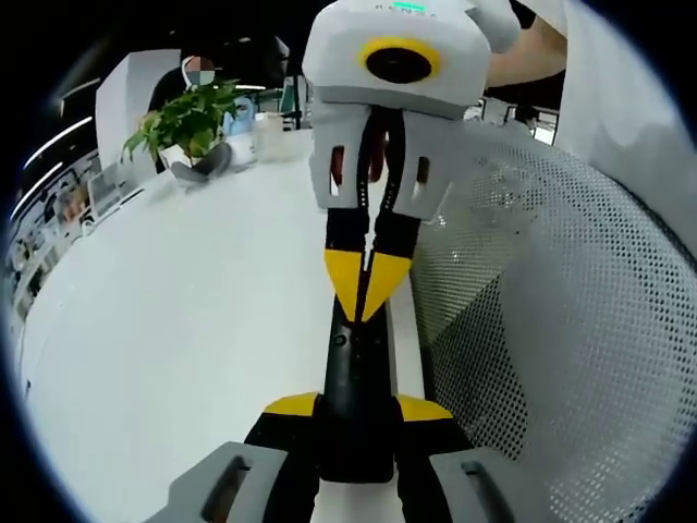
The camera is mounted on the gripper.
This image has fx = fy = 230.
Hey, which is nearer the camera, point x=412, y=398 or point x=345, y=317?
point x=412, y=398
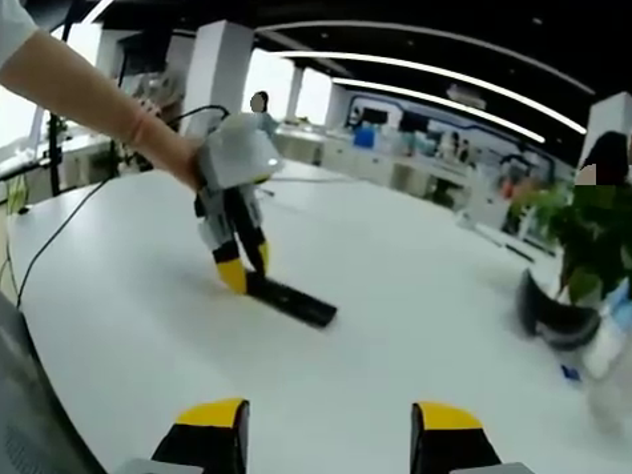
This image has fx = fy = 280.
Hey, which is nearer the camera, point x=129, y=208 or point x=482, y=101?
point x=129, y=208
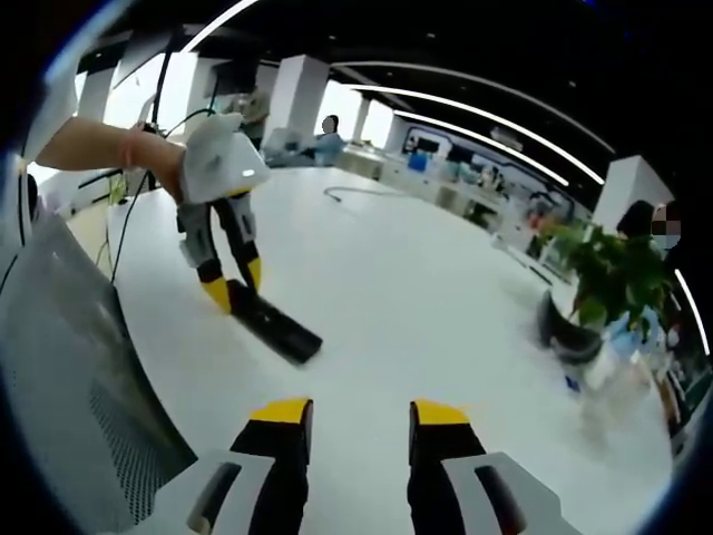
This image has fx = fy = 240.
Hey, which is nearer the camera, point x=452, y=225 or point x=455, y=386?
point x=455, y=386
